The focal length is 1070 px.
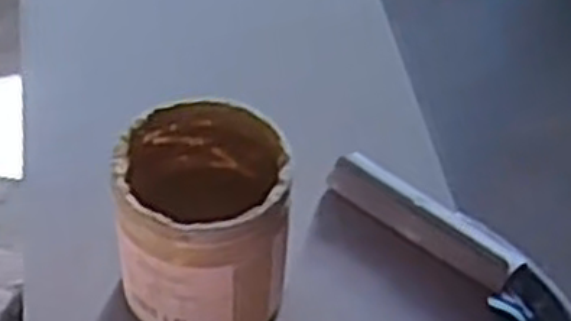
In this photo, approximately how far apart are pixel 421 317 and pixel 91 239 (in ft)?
0.573

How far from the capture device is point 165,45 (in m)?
0.656

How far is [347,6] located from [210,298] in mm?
256

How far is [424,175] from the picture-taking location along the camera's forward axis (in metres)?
0.599

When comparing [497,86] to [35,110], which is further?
[497,86]

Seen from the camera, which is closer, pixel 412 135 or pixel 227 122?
pixel 227 122

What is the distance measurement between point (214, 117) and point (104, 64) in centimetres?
15.3

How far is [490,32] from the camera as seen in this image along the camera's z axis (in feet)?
4.292

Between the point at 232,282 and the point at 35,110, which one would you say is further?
the point at 35,110

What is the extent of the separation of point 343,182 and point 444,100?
734 millimetres

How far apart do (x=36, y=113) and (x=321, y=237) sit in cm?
18.5

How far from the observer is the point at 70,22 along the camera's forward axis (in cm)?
66.3

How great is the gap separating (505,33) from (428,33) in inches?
3.74

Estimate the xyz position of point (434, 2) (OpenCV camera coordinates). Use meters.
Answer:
(0.188, -0.200, 1.347)

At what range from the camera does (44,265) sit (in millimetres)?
552

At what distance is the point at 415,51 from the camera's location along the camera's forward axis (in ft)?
4.327

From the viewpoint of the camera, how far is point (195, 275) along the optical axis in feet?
1.596

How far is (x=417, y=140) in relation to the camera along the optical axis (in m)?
0.621

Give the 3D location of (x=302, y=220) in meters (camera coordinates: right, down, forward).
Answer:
(0.009, 0.032, 0.579)

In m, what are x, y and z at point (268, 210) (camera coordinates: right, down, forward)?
(-0.008, 0.022, 0.474)

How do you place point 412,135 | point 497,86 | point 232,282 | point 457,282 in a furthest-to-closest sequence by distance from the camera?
point 497,86, point 412,135, point 457,282, point 232,282

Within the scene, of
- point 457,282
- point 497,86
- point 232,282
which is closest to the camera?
point 232,282

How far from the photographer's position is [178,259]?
47.5cm
